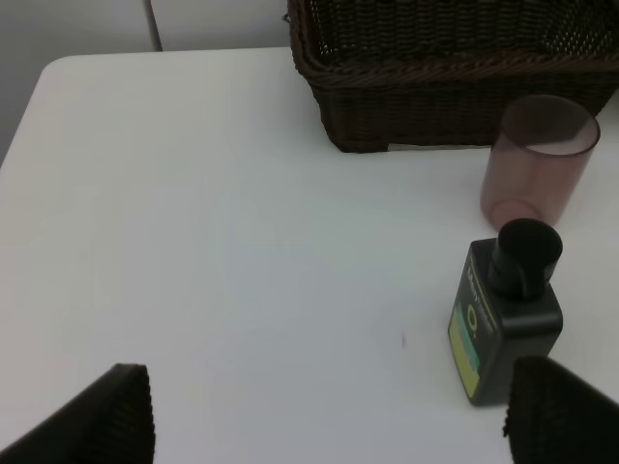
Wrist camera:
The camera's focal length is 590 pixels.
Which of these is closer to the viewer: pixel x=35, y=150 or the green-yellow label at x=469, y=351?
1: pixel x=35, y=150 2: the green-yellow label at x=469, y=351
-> 2
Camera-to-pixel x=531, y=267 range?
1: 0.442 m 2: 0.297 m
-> 2
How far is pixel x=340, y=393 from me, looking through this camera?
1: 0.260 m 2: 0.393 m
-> 2
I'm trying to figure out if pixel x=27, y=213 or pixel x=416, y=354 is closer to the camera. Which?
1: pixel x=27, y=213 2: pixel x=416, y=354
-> 2
